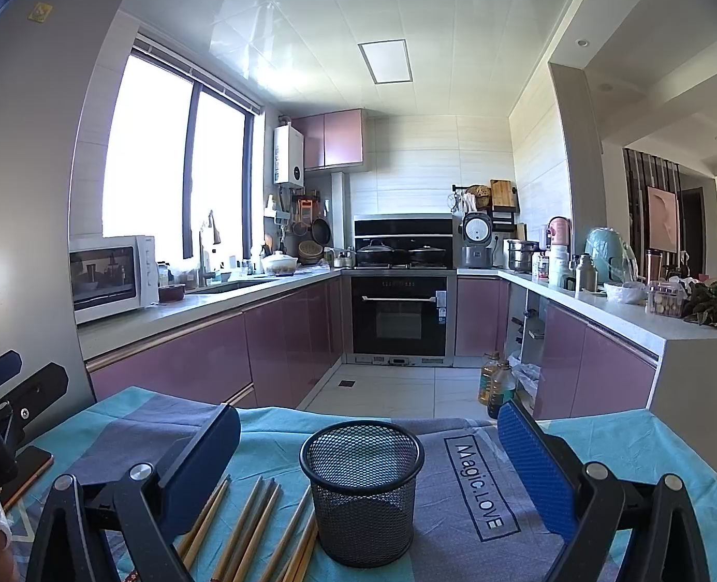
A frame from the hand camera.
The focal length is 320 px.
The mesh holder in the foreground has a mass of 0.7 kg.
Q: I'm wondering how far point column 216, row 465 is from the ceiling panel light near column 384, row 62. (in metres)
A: 2.47
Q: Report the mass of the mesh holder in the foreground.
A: The mesh holder has a mass of 0.7 kg.
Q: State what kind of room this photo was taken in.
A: The photo was taken in a kitchen.
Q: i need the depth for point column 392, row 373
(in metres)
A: 2.46
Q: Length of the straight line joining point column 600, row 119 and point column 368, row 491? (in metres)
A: 3.68
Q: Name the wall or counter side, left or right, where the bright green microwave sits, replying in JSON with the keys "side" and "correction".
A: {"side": "left", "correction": "The microwave is white, not bright green."}
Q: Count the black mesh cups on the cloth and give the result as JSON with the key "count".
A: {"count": 1}
